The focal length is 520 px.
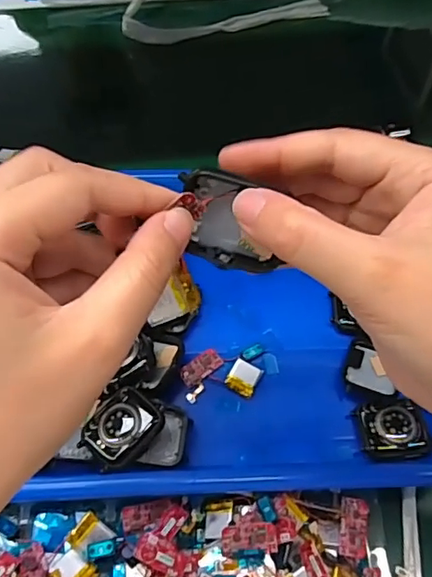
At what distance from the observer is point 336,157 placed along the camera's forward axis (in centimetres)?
18.5

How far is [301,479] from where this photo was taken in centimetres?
32.1

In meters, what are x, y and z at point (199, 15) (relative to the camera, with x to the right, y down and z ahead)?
(-0.023, -0.368, 0.683)

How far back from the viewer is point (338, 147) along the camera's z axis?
0.603 feet

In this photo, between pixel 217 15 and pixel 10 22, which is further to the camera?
pixel 10 22

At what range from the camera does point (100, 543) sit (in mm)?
296

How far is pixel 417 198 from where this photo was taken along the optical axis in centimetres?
17.6

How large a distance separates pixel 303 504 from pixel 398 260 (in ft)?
0.61

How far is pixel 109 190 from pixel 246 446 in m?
0.22

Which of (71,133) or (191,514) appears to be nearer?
(191,514)

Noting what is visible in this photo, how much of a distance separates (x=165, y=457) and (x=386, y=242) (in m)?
0.20

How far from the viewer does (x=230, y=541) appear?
0.28 metres

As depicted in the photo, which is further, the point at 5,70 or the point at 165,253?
the point at 5,70

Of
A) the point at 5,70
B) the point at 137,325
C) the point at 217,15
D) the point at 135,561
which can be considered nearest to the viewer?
the point at 137,325

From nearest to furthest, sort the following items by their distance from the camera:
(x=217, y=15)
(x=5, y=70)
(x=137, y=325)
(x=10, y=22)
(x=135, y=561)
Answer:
(x=137, y=325) < (x=135, y=561) < (x=217, y=15) < (x=10, y=22) < (x=5, y=70)

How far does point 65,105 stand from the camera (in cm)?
112.2

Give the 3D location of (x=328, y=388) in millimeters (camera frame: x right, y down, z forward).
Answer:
(72, 64, 338)

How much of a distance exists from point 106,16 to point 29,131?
0.56m

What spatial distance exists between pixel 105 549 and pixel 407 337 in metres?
0.22

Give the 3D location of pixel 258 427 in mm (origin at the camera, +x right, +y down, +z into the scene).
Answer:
(27, 87, 332)

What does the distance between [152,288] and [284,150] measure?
0.07 meters

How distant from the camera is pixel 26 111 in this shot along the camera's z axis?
1141 millimetres

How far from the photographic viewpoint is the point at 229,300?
14.70 inches
